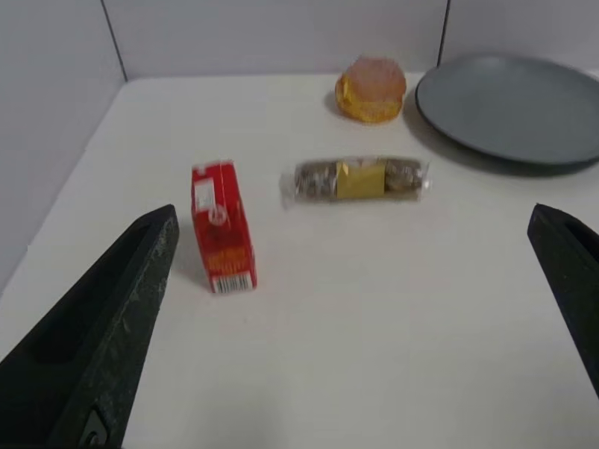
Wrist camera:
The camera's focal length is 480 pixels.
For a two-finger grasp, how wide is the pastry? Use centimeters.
Around 7.5 cm, I'd say.
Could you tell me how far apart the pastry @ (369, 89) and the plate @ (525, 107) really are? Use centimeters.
~18.1 cm
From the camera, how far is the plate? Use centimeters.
Somewhere near 53.3 cm.
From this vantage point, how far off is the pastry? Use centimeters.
Somewhere near 50.0 cm.
